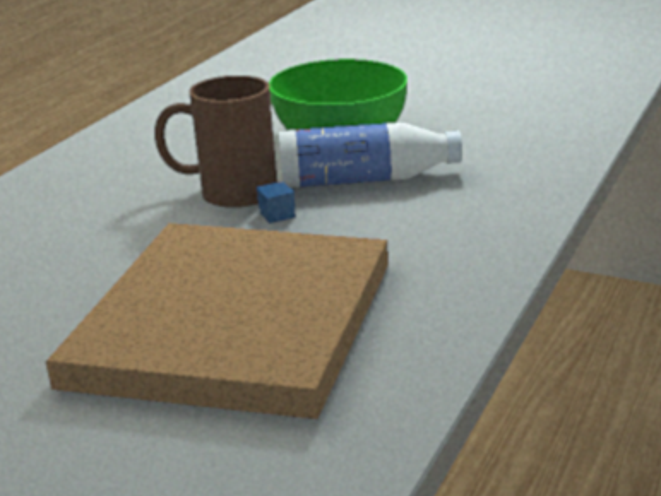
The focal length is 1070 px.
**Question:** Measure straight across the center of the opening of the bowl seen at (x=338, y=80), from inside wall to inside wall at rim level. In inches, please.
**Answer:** About 5 inches

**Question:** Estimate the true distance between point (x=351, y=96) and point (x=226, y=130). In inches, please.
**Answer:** About 10 inches

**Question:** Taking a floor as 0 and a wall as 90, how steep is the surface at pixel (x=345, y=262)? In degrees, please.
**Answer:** About 0°

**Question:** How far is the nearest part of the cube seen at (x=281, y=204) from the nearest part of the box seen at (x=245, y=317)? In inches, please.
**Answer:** About 2 inches

